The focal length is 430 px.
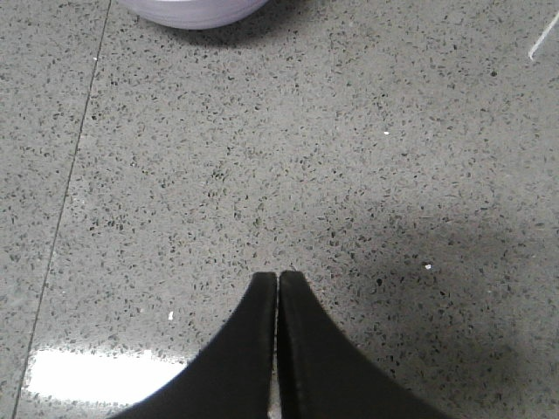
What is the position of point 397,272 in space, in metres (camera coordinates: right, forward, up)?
(0.060, 0.222, -0.040)

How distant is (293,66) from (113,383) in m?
0.196

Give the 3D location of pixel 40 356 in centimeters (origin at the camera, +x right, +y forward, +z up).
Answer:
(-11.9, 21.9, -8.1)

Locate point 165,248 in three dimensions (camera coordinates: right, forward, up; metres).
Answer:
(-0.061, 0.231, -0.028)

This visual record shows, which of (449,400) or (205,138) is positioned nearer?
(449,400)

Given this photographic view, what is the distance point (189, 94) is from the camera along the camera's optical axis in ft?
0.843

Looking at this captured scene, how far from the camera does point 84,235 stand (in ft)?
0.773

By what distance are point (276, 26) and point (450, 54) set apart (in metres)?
0.105

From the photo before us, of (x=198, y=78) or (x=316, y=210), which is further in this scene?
(x=198, y=78)

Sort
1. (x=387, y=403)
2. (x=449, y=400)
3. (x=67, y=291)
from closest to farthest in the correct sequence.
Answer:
(x=387, y=403) → (x=449, y=400) → (x=67, y=291)

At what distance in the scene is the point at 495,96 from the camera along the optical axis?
9.76 inches

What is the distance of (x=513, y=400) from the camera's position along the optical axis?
0.203m

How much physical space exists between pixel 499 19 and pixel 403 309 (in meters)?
0.182

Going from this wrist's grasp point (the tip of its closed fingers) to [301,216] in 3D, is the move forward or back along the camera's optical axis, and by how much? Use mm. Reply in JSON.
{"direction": "forward", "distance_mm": 113}

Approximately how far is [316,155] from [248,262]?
70mm

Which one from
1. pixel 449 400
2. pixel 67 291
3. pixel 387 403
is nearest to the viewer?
pixel 387 403

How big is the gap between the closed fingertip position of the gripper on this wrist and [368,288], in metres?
0.111

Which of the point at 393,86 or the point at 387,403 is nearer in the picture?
the point at 387,403

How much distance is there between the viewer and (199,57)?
264 mm

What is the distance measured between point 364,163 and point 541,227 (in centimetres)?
9.5

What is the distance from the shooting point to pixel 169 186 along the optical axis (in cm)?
24.1

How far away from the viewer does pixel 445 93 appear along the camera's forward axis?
0.819 ft

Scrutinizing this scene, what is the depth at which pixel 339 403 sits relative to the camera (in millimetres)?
62

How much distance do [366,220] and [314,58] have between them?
0.103 m

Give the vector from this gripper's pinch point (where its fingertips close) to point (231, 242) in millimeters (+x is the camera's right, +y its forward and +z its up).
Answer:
(-26, 110, 5)

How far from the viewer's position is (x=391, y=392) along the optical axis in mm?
65

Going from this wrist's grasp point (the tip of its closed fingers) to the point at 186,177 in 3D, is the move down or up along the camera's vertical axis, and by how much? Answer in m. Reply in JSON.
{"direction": "up", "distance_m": 0.040}
